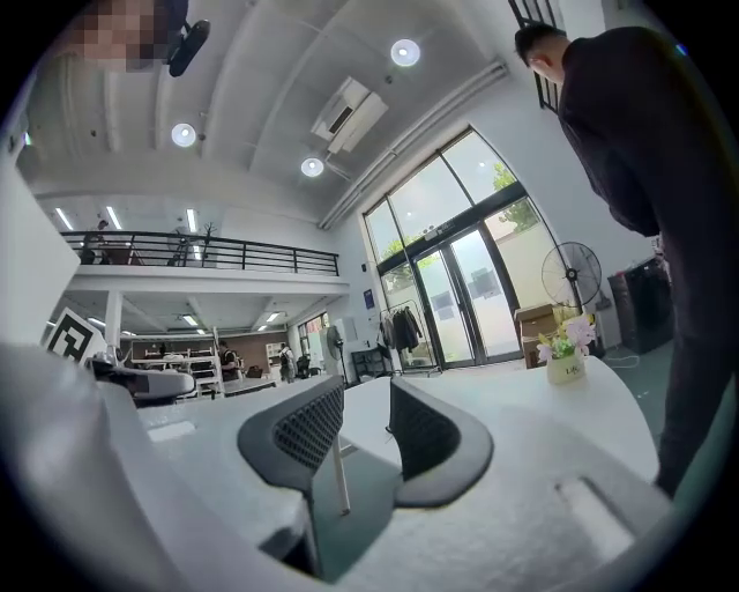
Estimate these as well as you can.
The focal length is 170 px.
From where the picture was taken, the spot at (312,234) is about 4.871 m away.
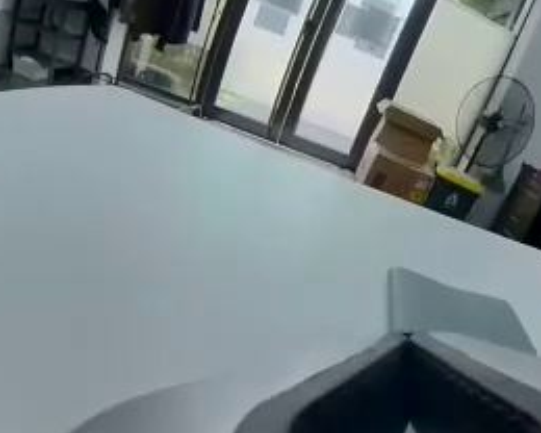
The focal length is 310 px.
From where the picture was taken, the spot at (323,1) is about 2.349 m away.
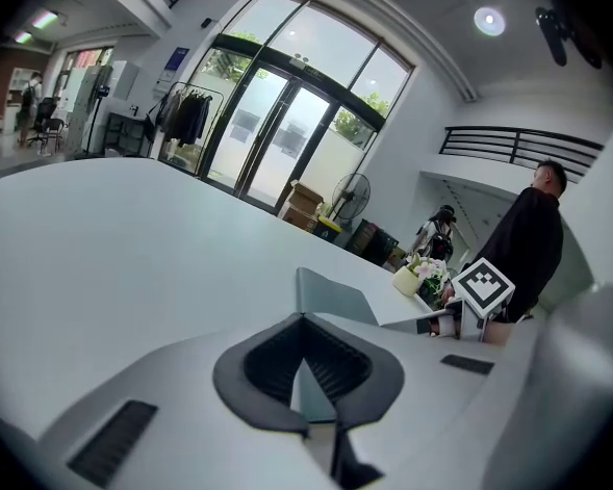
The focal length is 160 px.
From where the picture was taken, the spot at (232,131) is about 2.076 m away.
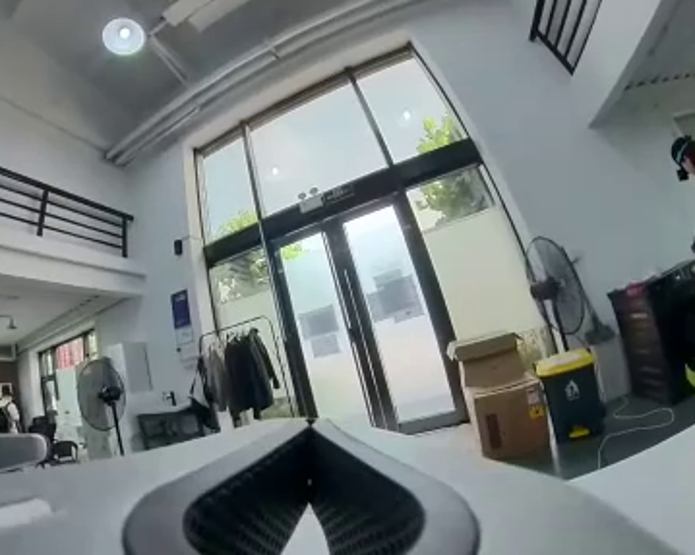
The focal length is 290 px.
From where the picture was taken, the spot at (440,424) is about 2.535 m away.
